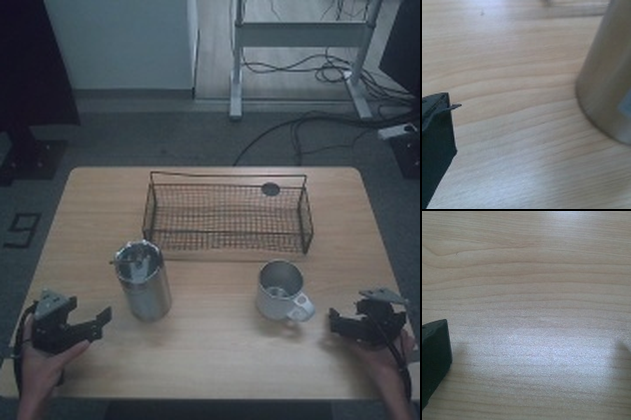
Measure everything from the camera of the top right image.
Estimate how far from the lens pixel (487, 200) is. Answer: 146 millimetres
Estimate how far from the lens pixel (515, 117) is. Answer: 182 millimetres
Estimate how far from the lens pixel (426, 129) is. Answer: 81 millimetres
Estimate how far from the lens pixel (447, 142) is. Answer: 97 millimetres
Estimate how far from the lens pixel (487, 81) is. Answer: 198 millimetres
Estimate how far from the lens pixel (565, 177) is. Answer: 159 millimetres
